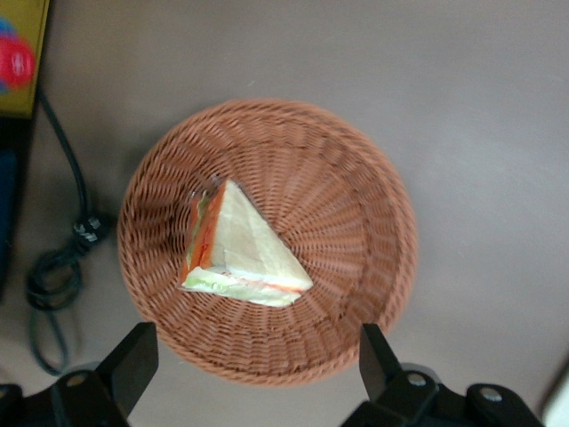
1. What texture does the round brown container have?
Woven wicker
2. Estimate depth: pixel 284,202. (in inches)
Roughly 14.3 in.
3. Given the basket @ 347,178 and the sandwich @ 241,252, return the one closer to the camera.
The sandwich.
4. What's the depth of pixel 522,64 in this frame, in inches?
Roughly 13.2 in.
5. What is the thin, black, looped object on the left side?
A black cable
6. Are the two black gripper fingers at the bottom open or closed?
Open, spread apart
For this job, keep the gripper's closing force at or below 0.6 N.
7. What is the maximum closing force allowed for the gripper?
The maximum closing force allowed is 0.6 N.
